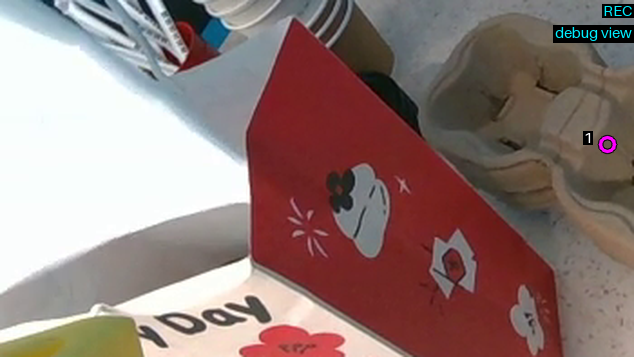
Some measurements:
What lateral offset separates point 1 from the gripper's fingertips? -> 10.6 centimetres to the right
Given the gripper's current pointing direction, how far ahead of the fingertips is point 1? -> 26.5 centimetres
